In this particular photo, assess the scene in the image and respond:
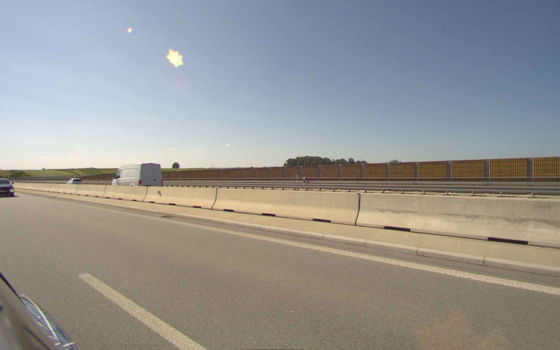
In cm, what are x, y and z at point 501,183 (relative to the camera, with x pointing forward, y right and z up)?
(1619, 1255, -52)

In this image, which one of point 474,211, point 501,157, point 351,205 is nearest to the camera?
point 474,211

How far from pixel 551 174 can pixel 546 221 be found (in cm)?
1468

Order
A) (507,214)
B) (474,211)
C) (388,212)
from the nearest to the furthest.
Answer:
(507,214)
(474,211)
(388,212)

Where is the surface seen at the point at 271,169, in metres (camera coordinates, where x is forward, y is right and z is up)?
(29.10, -0.37, 0.43)

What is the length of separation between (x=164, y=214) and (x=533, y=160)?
63.9ft

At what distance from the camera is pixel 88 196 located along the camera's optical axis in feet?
68.5

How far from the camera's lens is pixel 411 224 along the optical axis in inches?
254

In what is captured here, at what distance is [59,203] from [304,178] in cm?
1833

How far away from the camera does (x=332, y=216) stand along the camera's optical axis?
779cm

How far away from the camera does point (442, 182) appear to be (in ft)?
59.3

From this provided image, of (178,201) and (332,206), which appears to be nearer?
(332,206)

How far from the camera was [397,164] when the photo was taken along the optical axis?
21.0 m

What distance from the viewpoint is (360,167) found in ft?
75.3

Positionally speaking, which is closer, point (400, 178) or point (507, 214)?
point (507, 214)

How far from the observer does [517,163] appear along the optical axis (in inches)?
654

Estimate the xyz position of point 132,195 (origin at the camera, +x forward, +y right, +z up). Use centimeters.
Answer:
(1632, -803, -119)

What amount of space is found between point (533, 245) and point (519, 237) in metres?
0.22

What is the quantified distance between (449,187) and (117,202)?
19.3m

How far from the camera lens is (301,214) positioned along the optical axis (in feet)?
27.6

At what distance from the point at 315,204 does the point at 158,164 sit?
15.5 meters

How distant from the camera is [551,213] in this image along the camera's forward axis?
16.7 ft

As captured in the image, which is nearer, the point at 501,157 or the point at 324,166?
the point at 501,157
